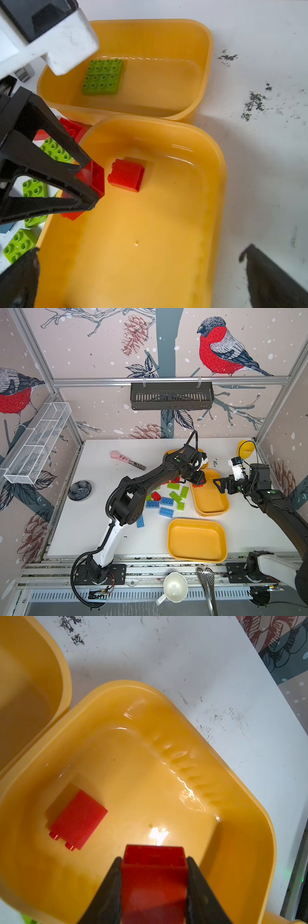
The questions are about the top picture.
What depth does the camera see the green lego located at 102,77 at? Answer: Around 14.2 inches
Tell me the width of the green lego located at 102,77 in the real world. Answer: Around 2.5 inches
